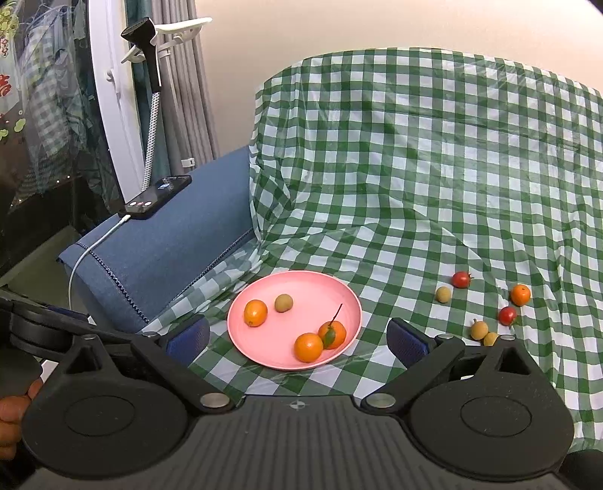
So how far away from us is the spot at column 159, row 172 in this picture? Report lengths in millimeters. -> 875 mm
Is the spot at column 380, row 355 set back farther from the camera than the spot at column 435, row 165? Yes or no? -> No
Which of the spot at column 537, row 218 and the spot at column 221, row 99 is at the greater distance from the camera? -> The spot at column 221, row 99
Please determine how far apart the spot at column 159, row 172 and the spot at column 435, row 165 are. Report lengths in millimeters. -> 863 mm
